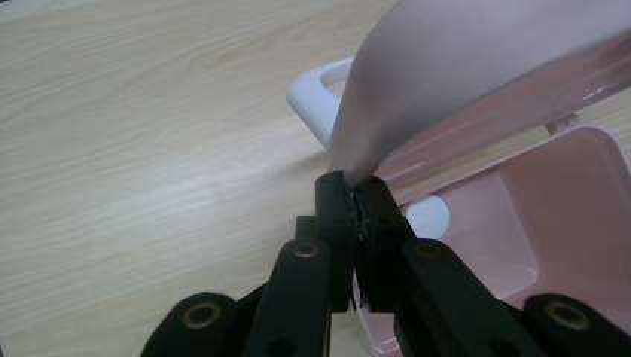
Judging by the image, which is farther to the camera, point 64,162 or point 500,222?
point 500,222

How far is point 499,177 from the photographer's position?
1.133 feet

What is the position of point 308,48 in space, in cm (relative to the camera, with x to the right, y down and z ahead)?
(-0.6, -13.8, 34.1)

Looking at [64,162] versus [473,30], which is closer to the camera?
[473,30]

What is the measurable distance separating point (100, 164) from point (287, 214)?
187 mm

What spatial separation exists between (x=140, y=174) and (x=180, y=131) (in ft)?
0.18

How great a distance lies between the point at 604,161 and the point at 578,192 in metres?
0.04

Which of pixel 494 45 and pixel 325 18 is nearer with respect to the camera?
pixel 494 45

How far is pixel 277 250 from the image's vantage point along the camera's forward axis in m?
0.32

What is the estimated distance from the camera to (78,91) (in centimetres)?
31.1

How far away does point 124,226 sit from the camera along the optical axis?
30.5 centimetres

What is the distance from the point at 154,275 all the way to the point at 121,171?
10.5 cm

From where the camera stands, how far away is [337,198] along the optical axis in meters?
0.09

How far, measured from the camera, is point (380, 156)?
0.294 ft

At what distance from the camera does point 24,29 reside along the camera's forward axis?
31.1cm

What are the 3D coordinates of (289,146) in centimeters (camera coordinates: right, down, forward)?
(-2.5, -3.2, 32.9)

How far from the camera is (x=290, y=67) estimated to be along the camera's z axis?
1.106 ft
